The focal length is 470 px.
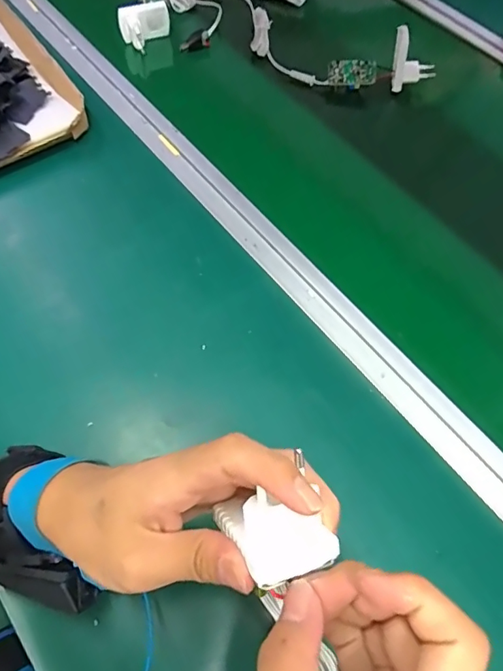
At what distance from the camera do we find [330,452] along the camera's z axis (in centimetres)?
37.7

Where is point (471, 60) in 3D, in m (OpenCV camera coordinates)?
(0.346, -0.432, 0.745)

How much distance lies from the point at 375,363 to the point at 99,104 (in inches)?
15.88

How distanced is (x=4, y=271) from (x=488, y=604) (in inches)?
17.88

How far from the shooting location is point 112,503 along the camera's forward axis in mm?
213

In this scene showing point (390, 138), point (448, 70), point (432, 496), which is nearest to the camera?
point (432, 496)

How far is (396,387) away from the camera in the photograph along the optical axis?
384 millimetres

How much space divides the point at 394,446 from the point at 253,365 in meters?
0.129

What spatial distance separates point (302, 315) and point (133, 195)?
0.206 meters

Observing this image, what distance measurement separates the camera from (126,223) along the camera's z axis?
0.446 meters

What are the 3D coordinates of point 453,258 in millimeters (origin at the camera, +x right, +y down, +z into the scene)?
(215, -82, 504)

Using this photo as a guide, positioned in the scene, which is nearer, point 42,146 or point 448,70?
point 42,146

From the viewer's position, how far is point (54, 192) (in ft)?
1.529

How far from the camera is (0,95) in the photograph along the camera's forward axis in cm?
49.3

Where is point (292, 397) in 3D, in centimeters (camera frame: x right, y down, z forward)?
(3.4, 5.1, 39.2)

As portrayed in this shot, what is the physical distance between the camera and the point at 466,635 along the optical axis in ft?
0.499

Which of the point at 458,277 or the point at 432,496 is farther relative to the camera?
the point at 458,277

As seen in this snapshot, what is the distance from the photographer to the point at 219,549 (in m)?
0.200

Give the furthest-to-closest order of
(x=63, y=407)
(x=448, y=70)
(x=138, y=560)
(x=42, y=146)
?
1. (x=448, y=70)
2. (x=42, y=146)
3. (x=63, y=407)
4. (x=138, y=560)

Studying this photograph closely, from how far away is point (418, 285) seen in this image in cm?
52.5

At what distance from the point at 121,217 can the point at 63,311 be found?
106mm

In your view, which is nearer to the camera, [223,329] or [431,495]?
[431,495]

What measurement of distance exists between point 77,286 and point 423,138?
0.497 m
